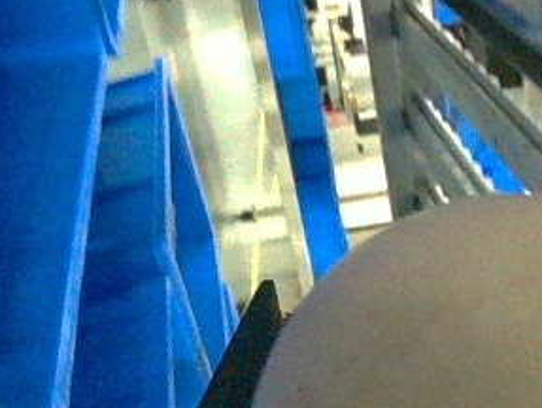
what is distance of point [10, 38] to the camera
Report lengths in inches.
about 22.6 inches
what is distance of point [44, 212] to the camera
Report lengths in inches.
about 16.3 inches
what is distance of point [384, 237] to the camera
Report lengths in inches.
about 3.6 inches
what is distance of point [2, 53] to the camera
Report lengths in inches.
about 22.8 inches
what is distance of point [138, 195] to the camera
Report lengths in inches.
about 32.7 inches
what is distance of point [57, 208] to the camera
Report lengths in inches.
about 16.3 inches
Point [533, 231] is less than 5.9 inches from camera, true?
yes
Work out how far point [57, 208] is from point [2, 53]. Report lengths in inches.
about 8.8 inches
